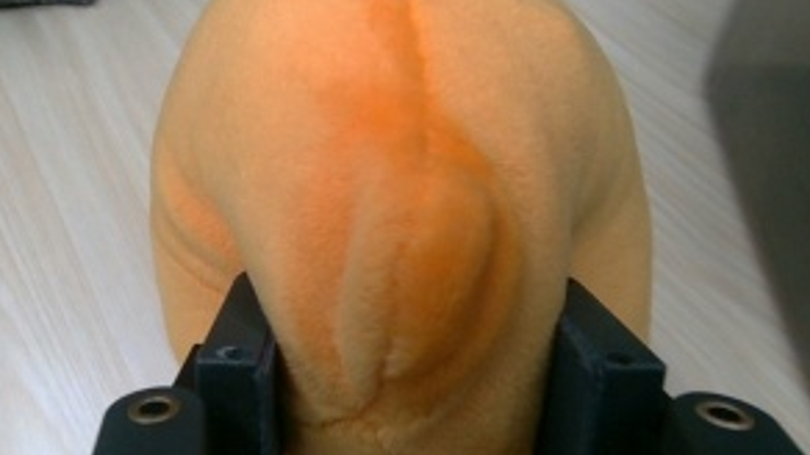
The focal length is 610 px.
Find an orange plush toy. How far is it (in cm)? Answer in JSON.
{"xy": [395, 162], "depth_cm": 7.1}
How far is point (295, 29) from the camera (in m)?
0.08
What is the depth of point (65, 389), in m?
0.20
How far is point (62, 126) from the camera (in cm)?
26.9
